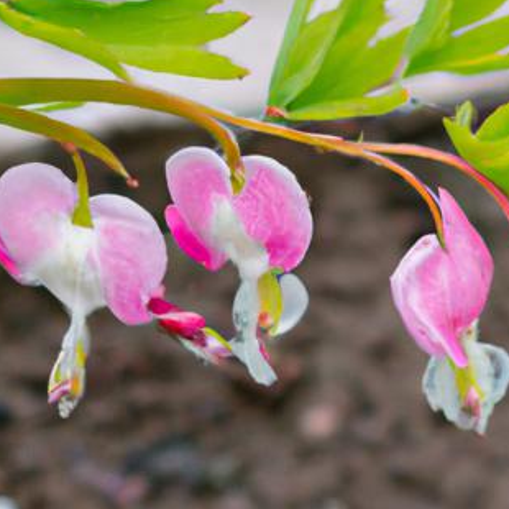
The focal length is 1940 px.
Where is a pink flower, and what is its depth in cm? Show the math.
Position in the image: (81, 261)
Endpoints: (5, 173), (206, 357)
Size in pixels = sqrt((206 - 5)^2 + (357 - 173)^2) = 273 px
Actual size ≈ 3.1 cm
Distance = focal length * actual size / size in pixels = 1940 * 3.1 / 273 = 22.0 cm
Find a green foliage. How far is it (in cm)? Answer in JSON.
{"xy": [130, 32], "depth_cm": 23.0}
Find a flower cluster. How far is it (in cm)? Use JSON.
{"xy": [260, 261], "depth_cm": 22.0}
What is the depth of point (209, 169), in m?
0.221
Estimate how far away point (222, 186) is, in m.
0.221
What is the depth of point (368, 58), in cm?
23.3
